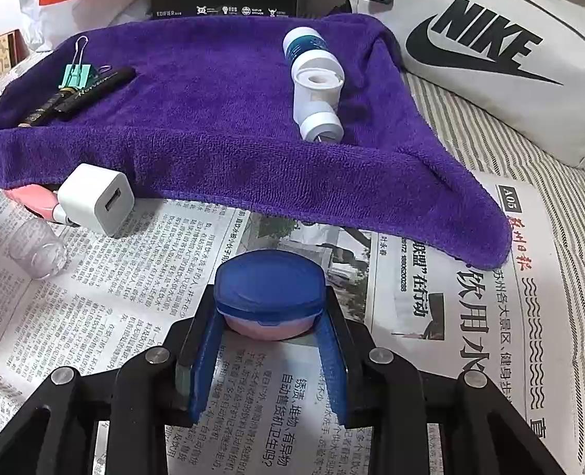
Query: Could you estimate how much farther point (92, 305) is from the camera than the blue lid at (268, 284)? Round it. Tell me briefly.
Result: About 2 cm further away.
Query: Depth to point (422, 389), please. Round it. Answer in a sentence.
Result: That's 7 cm.
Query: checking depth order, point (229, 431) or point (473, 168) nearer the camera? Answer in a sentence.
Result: Point (229, 431) is nearer the lens.
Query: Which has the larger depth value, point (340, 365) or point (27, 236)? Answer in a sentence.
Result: Point (27, 236), it's more distant.
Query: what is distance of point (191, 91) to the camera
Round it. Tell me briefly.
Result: 22 cm from the camera.
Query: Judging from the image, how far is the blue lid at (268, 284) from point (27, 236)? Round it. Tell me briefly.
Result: 15 cm
